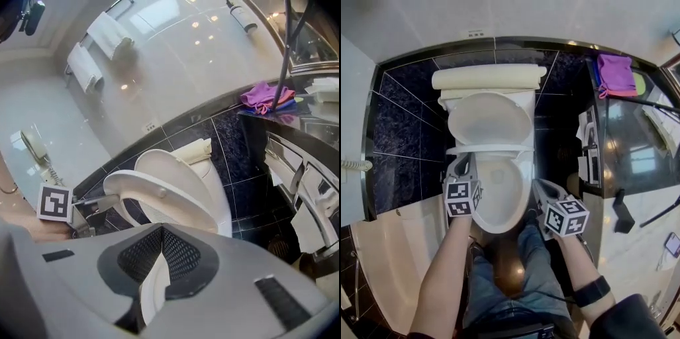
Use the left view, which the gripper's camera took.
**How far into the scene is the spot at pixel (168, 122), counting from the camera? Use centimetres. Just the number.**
46.4

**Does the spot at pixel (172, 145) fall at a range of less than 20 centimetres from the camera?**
No.

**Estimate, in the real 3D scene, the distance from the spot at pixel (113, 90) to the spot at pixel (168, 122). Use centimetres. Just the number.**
36.2

